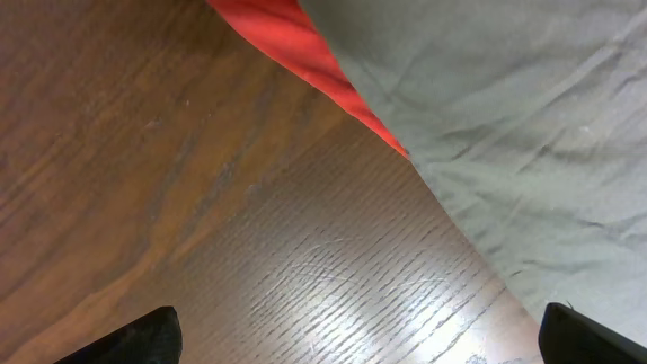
The distance from the fingertips to the khaki-grey garment seen at (x=544, y=99) is 165 mm.
Measured from the fingertips, the red garment seen at (x=272, y=21) is 158 mm away.
